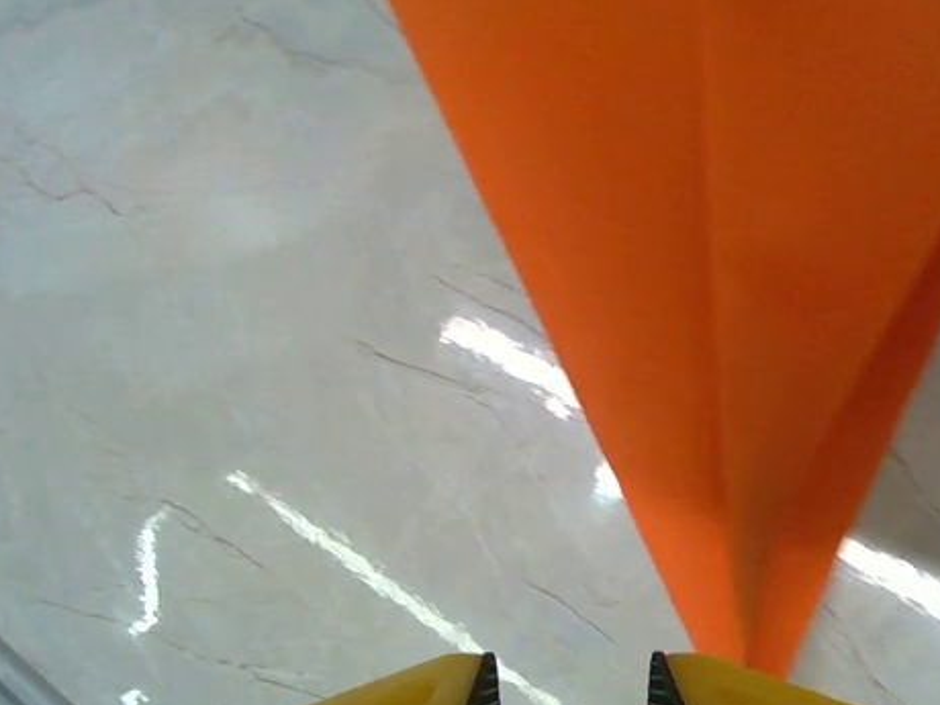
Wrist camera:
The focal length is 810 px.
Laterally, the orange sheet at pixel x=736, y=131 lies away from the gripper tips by 0.021 m right.
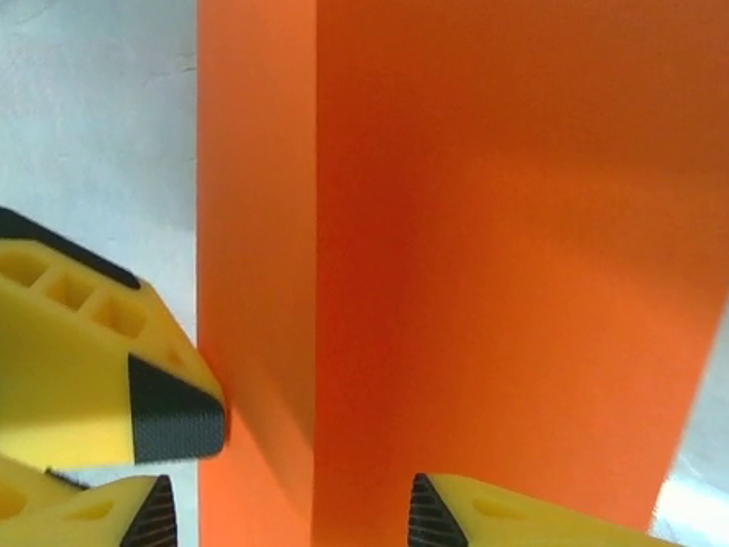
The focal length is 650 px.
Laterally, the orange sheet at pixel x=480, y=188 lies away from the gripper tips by 0.040 m right.
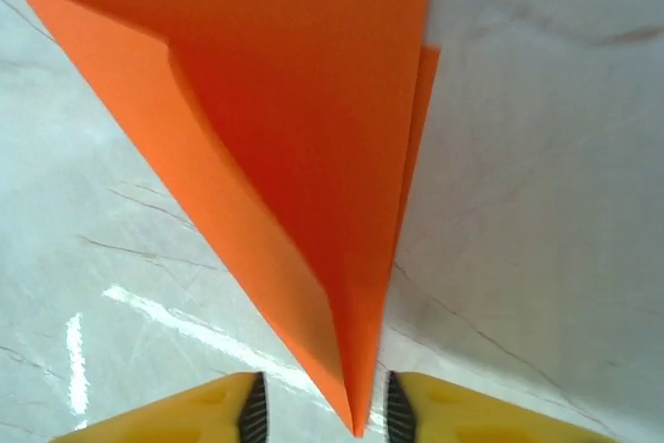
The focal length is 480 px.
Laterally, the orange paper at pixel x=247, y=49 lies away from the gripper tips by 0.015 m left.
